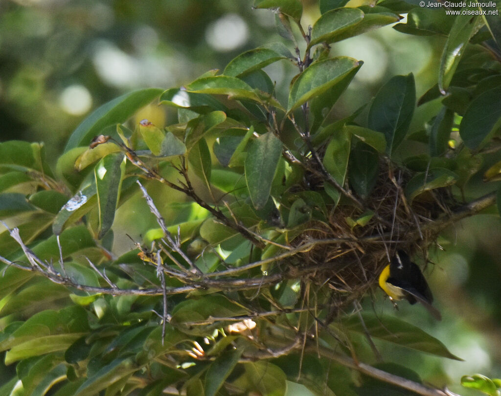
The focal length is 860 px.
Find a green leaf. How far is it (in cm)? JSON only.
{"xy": [397, 334], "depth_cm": 110.5}
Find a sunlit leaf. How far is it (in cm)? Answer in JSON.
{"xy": [110, 115], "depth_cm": 106.6}
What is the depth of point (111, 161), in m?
0.86
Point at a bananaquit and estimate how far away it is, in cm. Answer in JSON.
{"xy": [407, 283], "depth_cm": 93.1}
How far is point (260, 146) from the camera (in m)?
0.84
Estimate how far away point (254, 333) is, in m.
1.05
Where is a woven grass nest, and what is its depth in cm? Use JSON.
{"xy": [370, 237], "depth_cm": 93.1}
